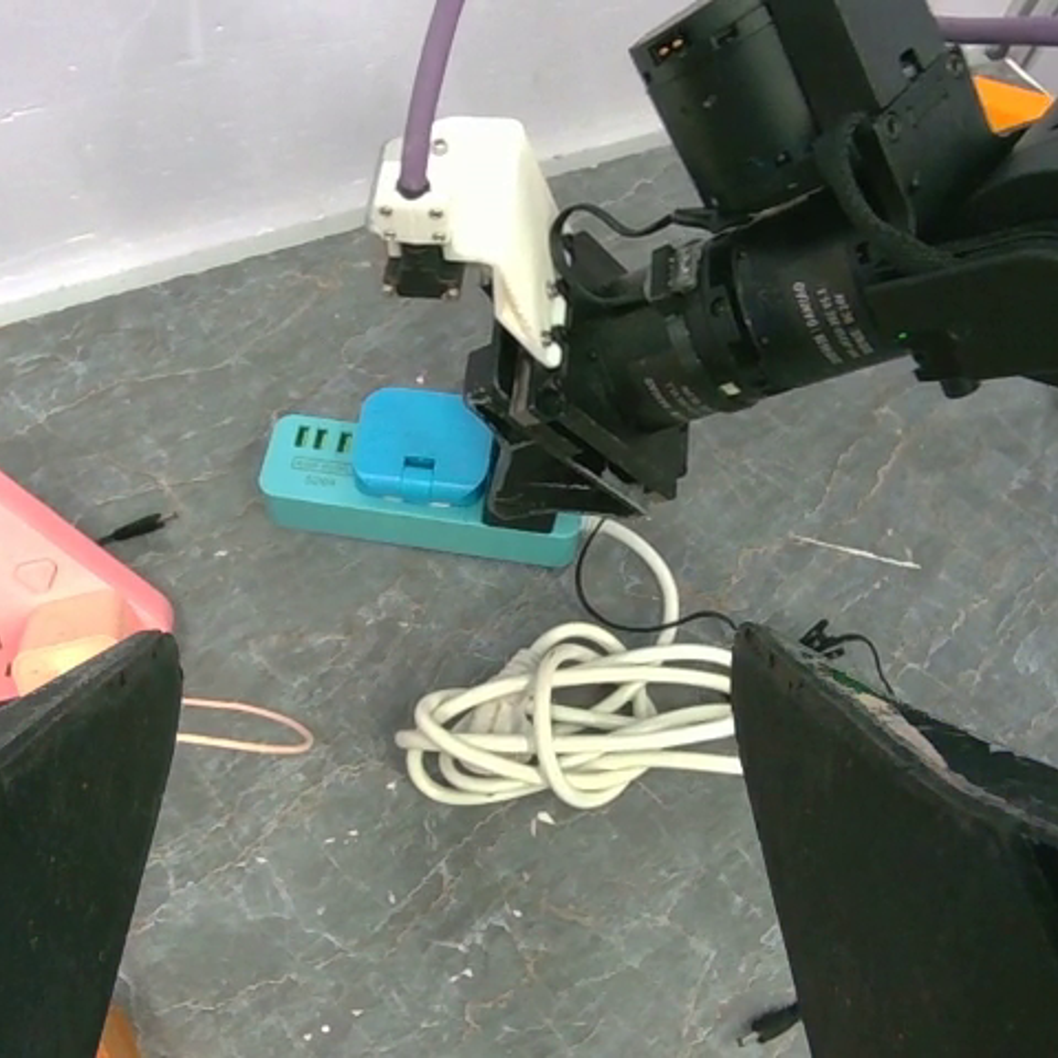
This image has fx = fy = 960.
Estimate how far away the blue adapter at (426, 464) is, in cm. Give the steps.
Actual size ~ 7.6 cm
Edges: (414, 545), (437, 393)
Apparent size = sqrt((437 - 414)**2 + (545 - 393)**2) = 154 px
Distance = focal length * actual size / apparent size = 960 * 7.6 / 154 = 47.4 cm
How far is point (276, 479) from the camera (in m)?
0.467
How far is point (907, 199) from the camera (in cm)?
24.4
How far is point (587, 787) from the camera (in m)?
0.399
